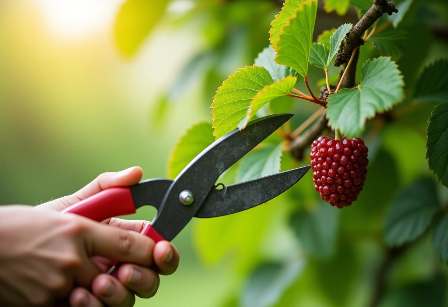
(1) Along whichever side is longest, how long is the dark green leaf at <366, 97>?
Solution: About 45 millimetres, I think.
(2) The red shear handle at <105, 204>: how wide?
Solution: About 16 millimetres.
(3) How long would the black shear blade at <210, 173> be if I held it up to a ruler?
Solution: 107 millimetres end to end.
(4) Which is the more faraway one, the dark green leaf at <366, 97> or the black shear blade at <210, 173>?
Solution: Farther: the black shear blade
